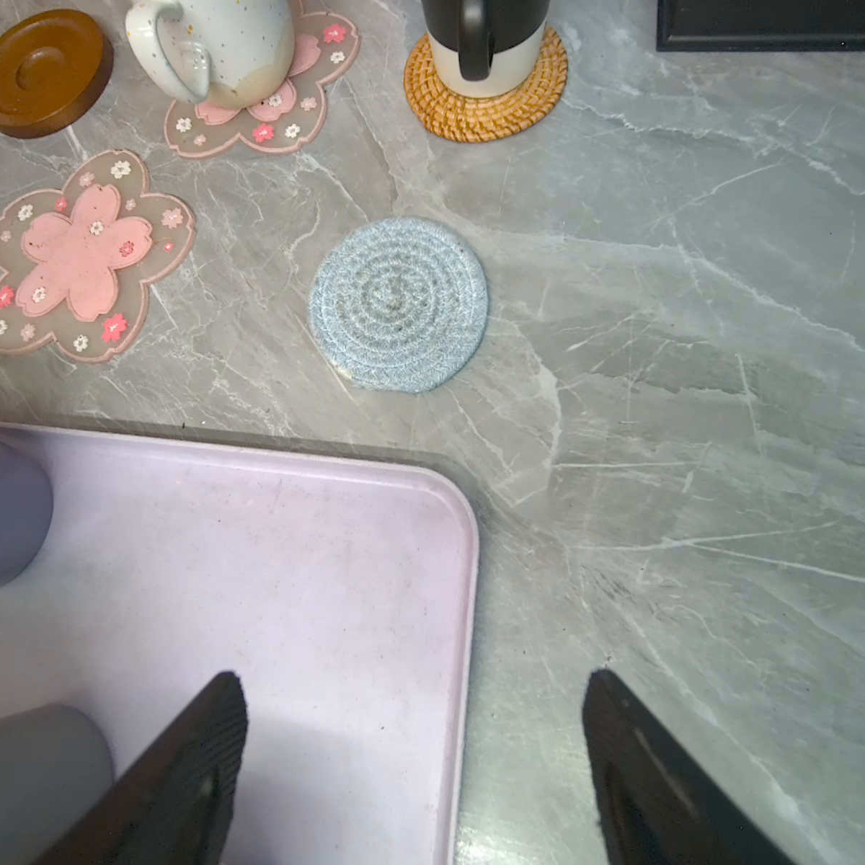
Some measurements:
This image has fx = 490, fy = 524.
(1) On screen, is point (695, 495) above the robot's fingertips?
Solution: yes
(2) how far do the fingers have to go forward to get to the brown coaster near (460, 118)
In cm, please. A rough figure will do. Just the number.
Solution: 30
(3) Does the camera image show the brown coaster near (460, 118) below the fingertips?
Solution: no
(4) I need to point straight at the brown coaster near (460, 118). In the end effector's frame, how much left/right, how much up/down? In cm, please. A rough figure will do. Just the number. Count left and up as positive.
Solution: (-4, 11)
